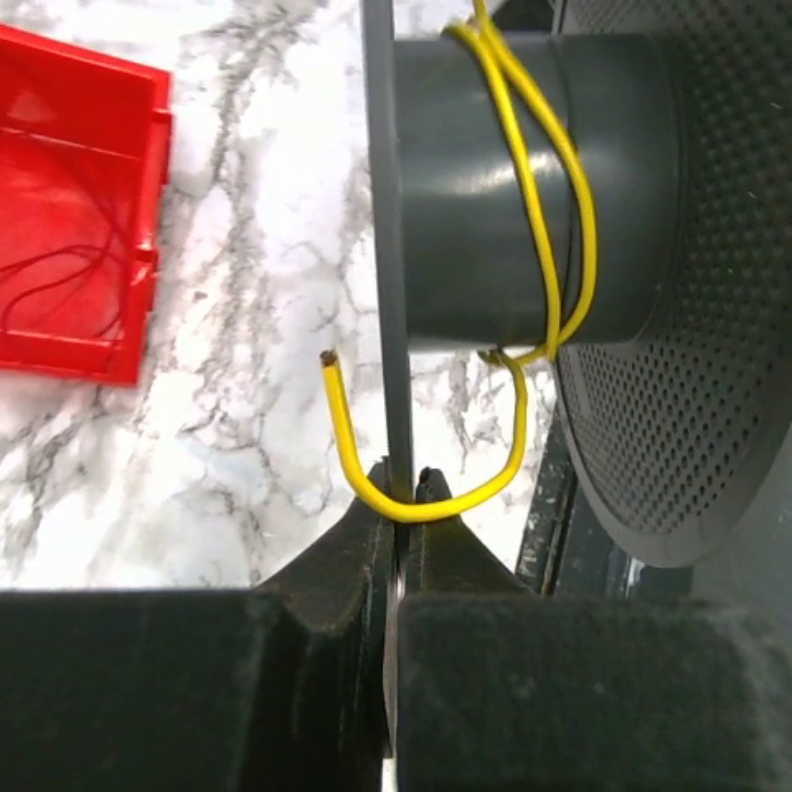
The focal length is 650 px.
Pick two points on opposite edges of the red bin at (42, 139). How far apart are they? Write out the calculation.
Actual size ≈ 17.9 cm
Edge pixels: (10, 369), (42, 38)
Apparent size = √((42 − 10)² + (369 − 38)²) = 333 px
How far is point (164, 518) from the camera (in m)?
0.379
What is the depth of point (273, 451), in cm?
41.8
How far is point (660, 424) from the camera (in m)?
0.166
